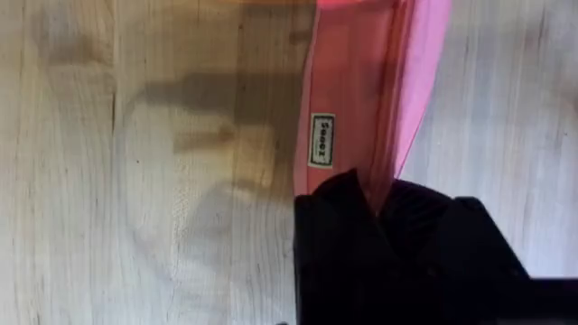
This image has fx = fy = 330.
- How long would a straight line from the spot at pixel (426, 32) to the spot at pixel (441, 79) be, in cm? Round it. Use a full sentence.
- A straight line from the spot at pixel (426, 32) to the spot at pixel (441, 79) would be 10 centimetres long.
- Please report the distance between the lens and the spot at pixel (395, 138). Report lengths in cm. Round it. Use a full sentence.
- The camera depth at the spot at pixel (395, 138) is 18 centimetres.
- camera to the spot at pixel (561, 143) distance pls
Report lengths in cm. Round it. Use a full sentence.
- The spot at pixel (561, 143) is at a depth of 28 centimetres.
